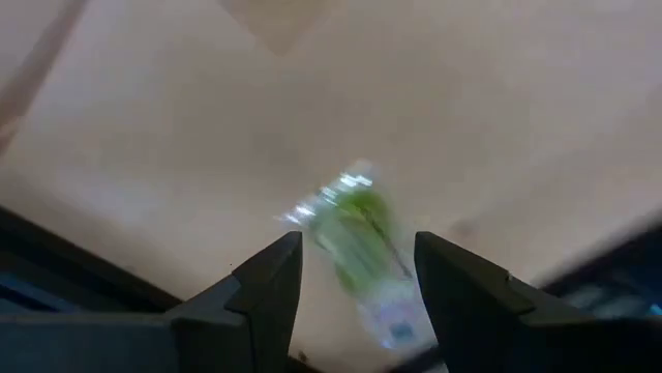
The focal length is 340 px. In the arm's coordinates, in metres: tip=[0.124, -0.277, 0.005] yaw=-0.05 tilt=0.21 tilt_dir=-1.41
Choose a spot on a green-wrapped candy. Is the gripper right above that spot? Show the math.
Green-wrapped candy: at (357, 233)
Spot straight below the gripper: (357, 210)
Error right in the image ≈ 0.000 m
Error up in the image ≈ -0.012 m
Image right, in the arm's axes = (cos(yaw), sin(yaw)) = (cos(-0.05), sin(-0.05)) = (0.999, -0.050)
Image up, in the arm's axes = (-sin(yaw), cos(yaw)) = (0.050, 0.999)
Move = error right · image right + error up · image up = 0.000 · (0.999, -0.050) + (-0.012) · (0.050, 0.999) = (-0.001, -0.012) m
Target = tip + move = (0.124, -0.277) + (-0.001, -0.012) = (0.123, -0.289) m
Length of the move = √((-0.001)² + (-0.012)²) = 0.012 m
Lined up (within 0.02 m)? 0.012 < 0.02, so yes
